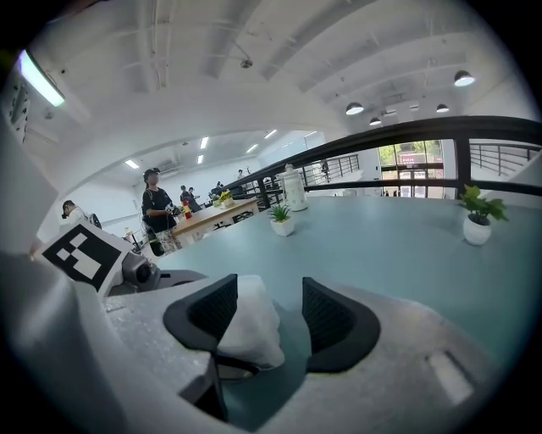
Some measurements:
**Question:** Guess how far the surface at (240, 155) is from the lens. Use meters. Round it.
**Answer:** It's roughly 5.89 meters from the lens.

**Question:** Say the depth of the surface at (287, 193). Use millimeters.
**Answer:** It's about 534 millimeters away.

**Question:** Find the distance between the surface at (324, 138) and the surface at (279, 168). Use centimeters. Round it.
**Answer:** Roughly 482 centimeters in a straight line.

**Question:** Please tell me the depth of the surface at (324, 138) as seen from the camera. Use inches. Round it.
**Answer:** The camera is 173 inches from the surface at (324, 138).

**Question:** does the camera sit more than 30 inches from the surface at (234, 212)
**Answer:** yes

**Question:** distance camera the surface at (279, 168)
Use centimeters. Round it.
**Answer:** Roughly 99 centimeters.

